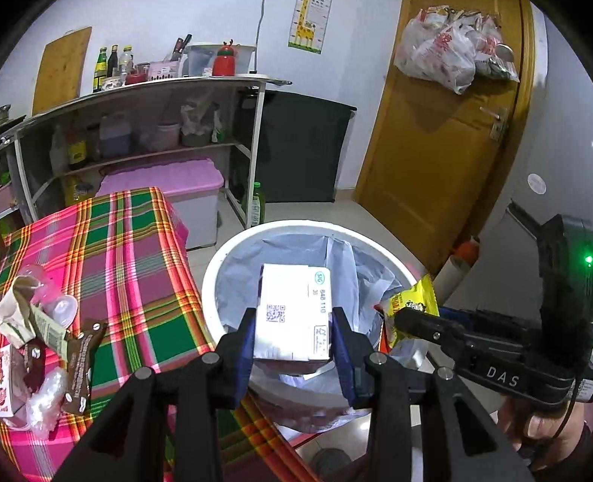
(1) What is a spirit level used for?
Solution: It is used to check whether a surface is perfectly horizontal or vertical.
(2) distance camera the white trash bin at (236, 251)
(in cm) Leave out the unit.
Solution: 25.7
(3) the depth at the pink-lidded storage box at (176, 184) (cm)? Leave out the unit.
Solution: 76.7
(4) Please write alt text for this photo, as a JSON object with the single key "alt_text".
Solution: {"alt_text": "Black gripper jaws holding a white box above a lined bin, next to a table with a plaid cloth and scattered packaging"}
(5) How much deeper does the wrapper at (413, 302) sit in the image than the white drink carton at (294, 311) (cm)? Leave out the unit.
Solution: 5.3
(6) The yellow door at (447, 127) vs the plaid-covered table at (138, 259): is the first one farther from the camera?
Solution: yes
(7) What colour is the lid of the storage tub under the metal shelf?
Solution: Light purple
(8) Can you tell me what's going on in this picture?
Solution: A gripper holds a white carton over a lined bin beside a cloth-covered table strewn with wrappers, while another gripper on the right holds a yellow packet.
